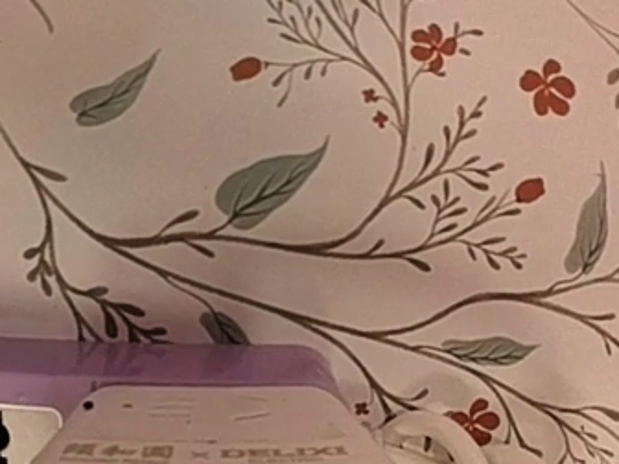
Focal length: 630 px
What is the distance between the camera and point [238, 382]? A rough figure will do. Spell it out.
Twelve centimetres

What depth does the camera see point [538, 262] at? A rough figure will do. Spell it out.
Seventeen centimetres

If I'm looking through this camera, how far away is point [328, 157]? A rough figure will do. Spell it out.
Sixteen centimetres

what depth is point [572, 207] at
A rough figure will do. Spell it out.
Seventeen centimetres

